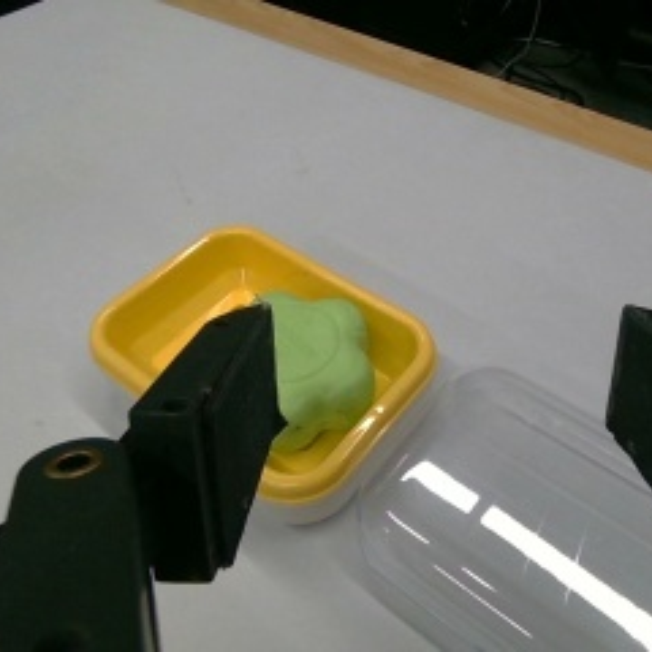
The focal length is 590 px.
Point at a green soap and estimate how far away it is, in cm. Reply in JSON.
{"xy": [319, 327], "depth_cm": 22.9}
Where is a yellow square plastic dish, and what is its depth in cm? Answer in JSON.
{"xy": [234, 264], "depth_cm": 28.8}
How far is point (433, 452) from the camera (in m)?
0.243
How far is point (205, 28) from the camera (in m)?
0.492
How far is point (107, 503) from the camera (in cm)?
6.1
